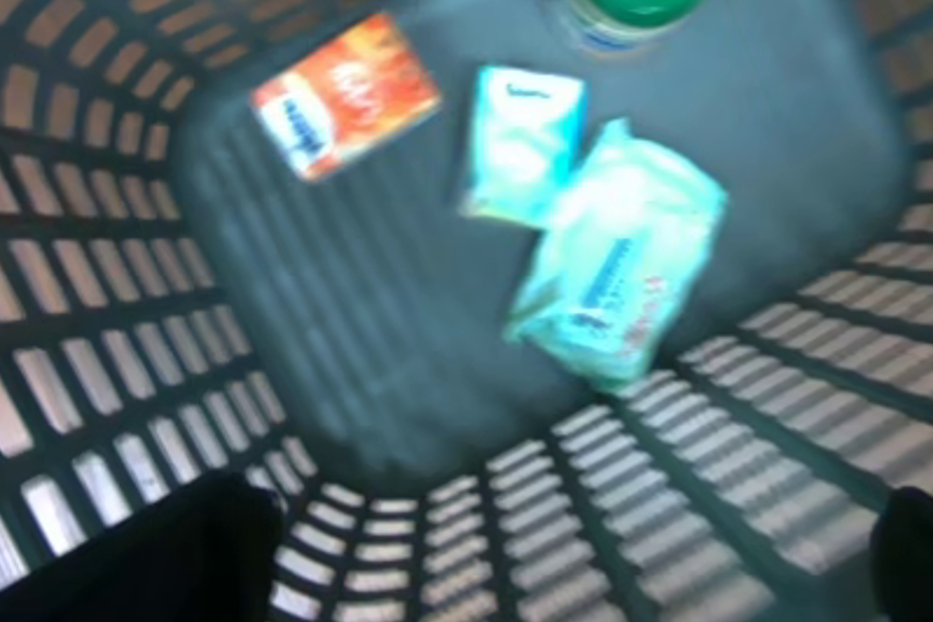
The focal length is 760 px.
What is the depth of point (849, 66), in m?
0.417
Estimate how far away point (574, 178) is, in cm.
37.9
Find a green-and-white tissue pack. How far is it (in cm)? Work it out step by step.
Position in the image: (639, 211)
Opposite edges: (561, 360), (673, 152)
Apparent size = √((673 - 561)² + (360 - 152)²) = 236 px
Physical size ≈ 12.0 cm
Depth = focal length · physical size / apparent size = 760 · 12.0 / 236 = 38.6 cm
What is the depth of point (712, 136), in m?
0.410
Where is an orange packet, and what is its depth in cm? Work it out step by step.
Position in the image: (358, 92)
Opposite edges: (276, 142), (415, 55)
Apparent size = √((415 - 276)² + (142 - 55)²) = 164 px
Physical size ≈ 7.7 cm
Depth = focal length · physical size / apparent size = 760 · 7.7 / 164 = 35.7 cm
